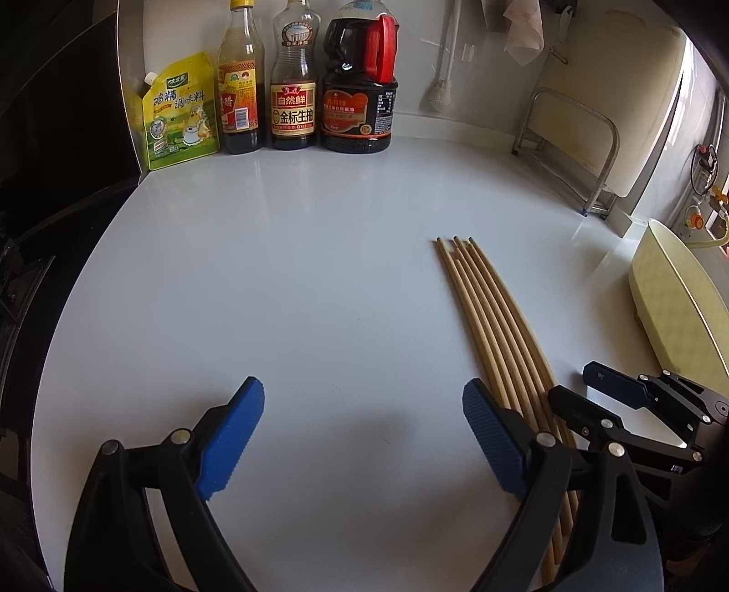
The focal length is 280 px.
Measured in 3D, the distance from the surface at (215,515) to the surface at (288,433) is 6.1 cm.
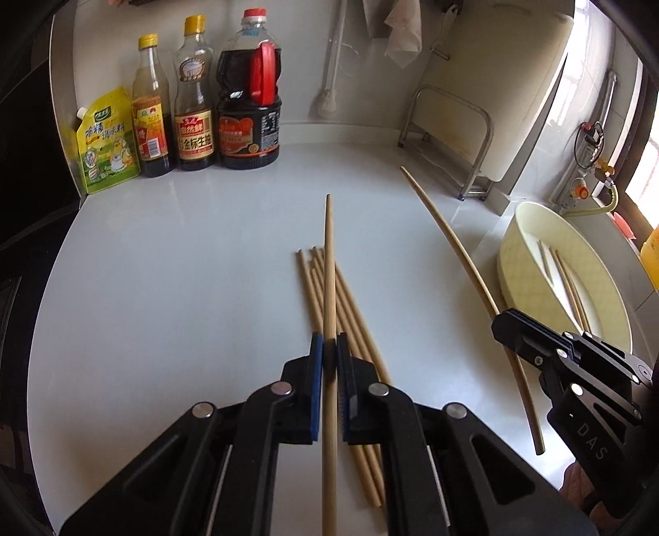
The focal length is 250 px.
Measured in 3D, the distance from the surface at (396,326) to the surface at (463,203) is 30.9 cm.
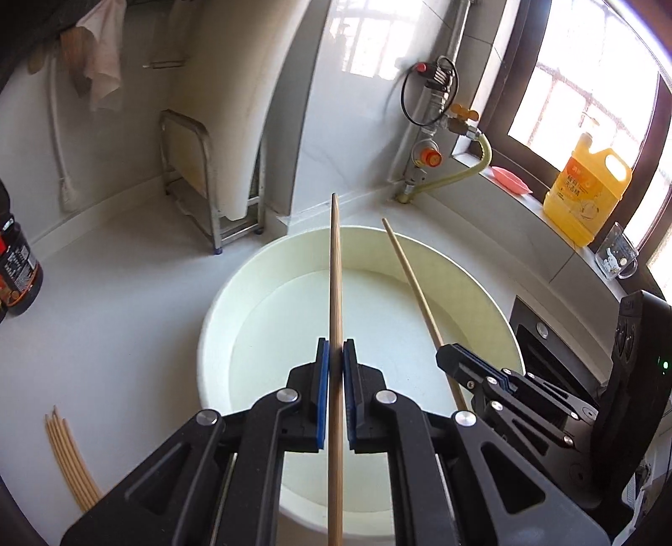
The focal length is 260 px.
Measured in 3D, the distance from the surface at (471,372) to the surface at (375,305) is 15.7 cm.
